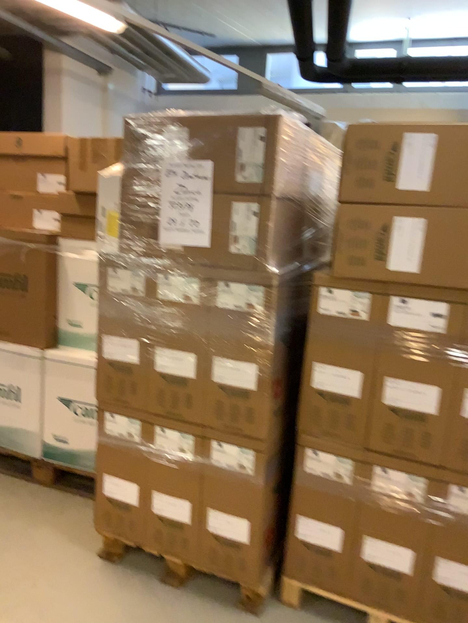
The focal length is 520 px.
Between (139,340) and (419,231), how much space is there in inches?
43.5

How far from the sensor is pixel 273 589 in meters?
2.20

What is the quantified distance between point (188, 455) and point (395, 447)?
2.60 feet

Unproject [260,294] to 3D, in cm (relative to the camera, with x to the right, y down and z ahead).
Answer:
(10, -4, 183)

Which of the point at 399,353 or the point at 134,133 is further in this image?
the point at 134,133

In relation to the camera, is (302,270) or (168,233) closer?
(168,233)

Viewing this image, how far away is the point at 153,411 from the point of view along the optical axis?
2.07m

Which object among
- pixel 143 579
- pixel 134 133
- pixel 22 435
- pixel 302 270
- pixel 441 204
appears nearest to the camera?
pixel 441 204

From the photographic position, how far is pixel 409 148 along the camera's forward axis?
1673 mm

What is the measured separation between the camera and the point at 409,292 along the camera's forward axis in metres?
1.74

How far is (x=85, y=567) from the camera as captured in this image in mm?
2234

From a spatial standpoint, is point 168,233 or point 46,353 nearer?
point 168,233

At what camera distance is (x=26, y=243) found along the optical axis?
2.72 m

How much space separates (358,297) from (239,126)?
0.72 meters

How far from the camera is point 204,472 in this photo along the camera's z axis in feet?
6.66

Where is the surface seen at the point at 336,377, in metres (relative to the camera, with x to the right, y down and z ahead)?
(0.38, 0.27, 1.90)

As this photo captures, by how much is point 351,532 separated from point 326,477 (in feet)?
0.76

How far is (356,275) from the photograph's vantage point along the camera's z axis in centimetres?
180

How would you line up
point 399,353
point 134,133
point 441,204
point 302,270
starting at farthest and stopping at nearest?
1. point 302,270
2. point 134,133
3. point 399,353
4. point 441,204

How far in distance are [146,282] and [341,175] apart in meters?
0.82

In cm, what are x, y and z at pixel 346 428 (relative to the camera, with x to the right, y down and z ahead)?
(42, 46, 191)

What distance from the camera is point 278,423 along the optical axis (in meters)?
2.16

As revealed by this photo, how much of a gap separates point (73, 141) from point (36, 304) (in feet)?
2.87
